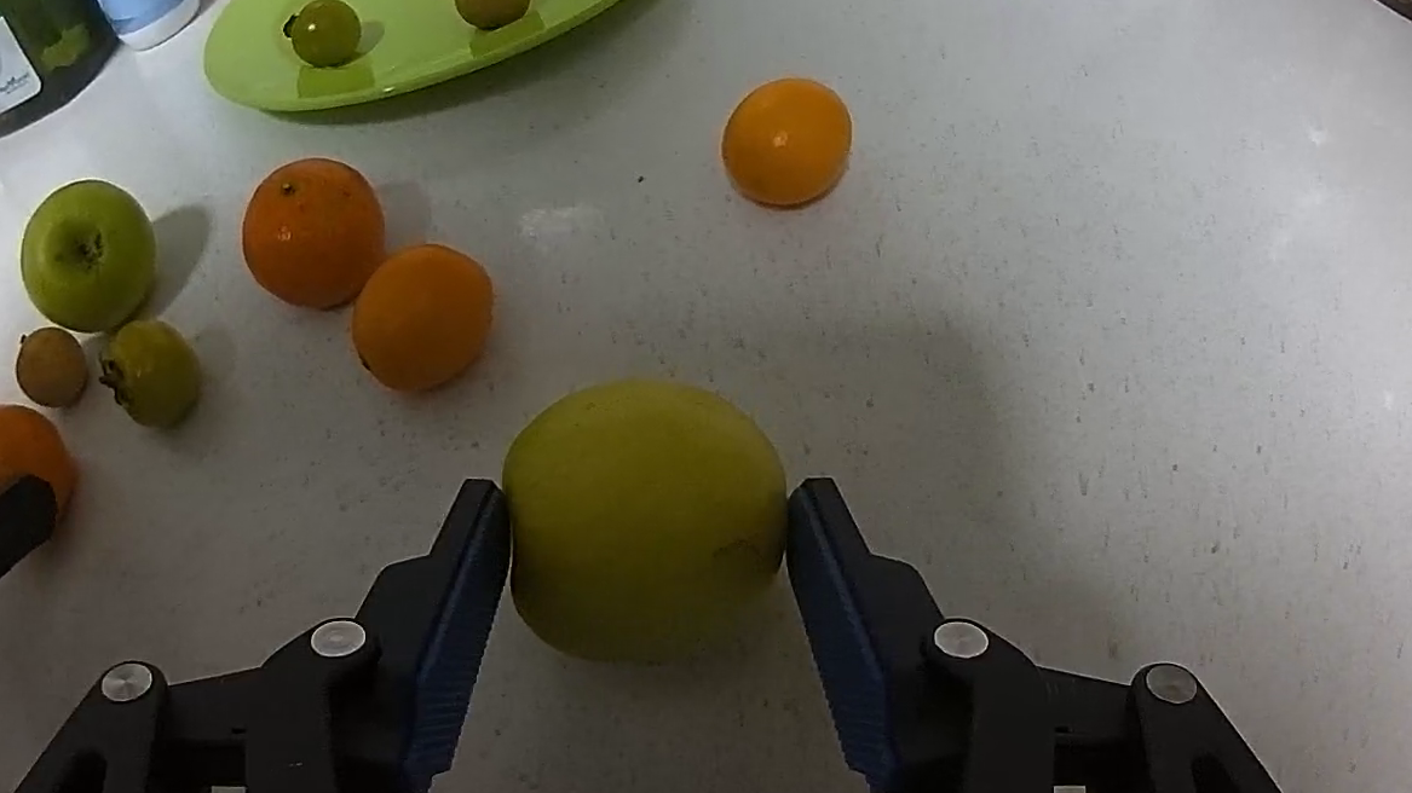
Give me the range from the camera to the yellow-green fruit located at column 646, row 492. 10.7 cm
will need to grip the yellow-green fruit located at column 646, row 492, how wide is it 4.2 cm
